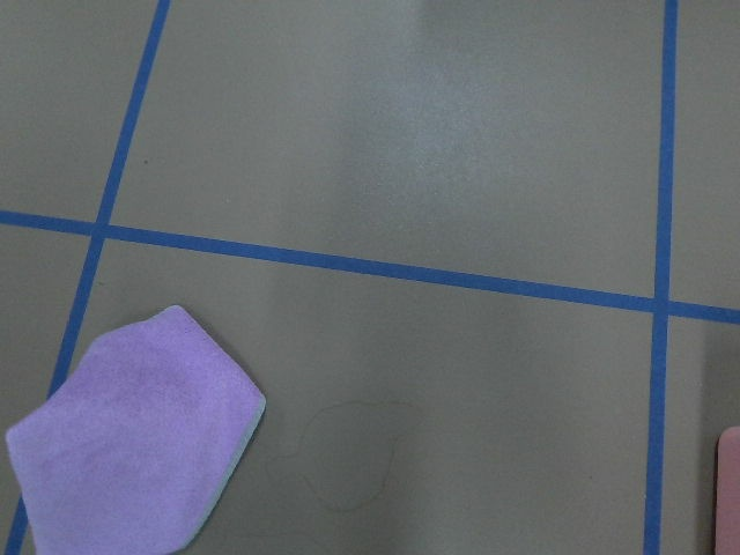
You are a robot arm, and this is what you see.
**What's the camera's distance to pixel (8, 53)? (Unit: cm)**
42.1 cm

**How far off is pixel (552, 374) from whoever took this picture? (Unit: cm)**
35.5 cm

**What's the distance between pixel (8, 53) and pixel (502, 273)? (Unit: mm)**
419 mm

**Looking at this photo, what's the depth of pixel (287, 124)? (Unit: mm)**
400 mm

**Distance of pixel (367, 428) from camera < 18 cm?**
No

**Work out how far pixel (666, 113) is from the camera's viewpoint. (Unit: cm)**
39.2 cm

